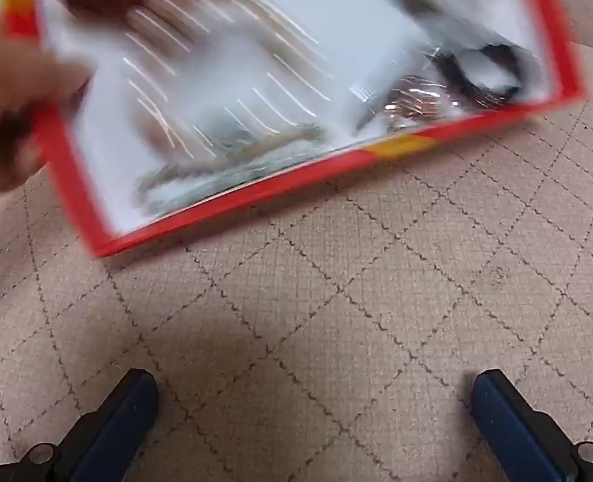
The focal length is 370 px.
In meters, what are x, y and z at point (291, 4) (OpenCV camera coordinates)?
(-0.003, -0.098, 0.132)

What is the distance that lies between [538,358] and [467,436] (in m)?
0.042

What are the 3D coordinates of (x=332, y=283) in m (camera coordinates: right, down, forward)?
(0.014, 0.016, 0.142)

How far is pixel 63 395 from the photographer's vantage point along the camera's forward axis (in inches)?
4.53

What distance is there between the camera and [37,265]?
0.524 ft

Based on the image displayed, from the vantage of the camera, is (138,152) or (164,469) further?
(138,152)

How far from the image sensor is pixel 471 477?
0.290ft

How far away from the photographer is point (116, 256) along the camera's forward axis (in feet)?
0.526

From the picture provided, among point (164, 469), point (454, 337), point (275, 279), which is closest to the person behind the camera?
point (164, 469)

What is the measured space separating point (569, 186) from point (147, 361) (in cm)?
23.1

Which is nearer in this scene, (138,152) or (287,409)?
(287,409)

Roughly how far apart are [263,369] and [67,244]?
12.6 centimetres

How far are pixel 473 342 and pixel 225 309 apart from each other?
93mm

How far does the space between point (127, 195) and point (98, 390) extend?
0.253ft

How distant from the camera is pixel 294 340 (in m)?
0.127

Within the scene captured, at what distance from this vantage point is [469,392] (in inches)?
4.23

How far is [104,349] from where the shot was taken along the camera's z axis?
5.07 inches

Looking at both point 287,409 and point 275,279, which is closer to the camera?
point 287,409

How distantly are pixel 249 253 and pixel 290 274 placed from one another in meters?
0.021

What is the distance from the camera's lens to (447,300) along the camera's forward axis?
0.434ft

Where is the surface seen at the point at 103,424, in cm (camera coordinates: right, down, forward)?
(-4.9, 4.4, 7.5)

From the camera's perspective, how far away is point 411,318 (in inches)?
5.08

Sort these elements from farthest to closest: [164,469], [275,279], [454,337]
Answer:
1. [275,279]
2. [454,337]
3. [164,469]
